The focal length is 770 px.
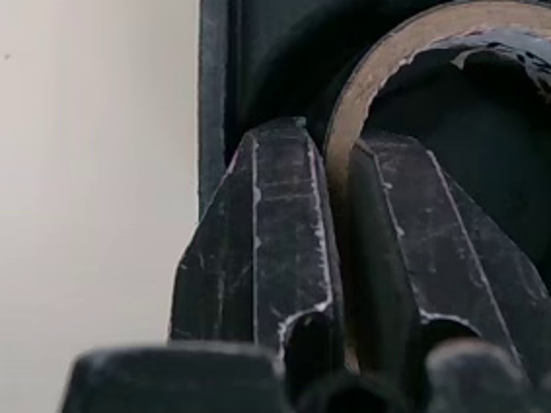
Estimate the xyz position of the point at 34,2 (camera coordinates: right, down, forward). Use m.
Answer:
(-0.040, -0.034, 0.125)

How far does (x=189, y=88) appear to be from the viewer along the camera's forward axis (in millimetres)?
117

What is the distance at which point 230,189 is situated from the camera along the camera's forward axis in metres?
0.09

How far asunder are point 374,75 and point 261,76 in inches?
0.64

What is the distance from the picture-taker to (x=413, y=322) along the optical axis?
0.06 m

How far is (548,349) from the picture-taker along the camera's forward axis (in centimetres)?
6.4

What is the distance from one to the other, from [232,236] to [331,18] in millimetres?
42

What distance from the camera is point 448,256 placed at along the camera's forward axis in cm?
7.2

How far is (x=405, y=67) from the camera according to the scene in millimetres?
120

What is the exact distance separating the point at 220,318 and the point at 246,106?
0.146 ft

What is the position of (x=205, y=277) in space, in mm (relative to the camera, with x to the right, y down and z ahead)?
(-6, 6, 70)

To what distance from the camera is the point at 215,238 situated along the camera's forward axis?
0.249 feet

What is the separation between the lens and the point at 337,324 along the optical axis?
0.07 m

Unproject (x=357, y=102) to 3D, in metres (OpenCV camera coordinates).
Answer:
(0.012, -0.015, 0.108)

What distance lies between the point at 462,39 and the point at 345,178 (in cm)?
2.7

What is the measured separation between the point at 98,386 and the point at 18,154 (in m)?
0.07

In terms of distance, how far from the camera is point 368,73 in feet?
0.35
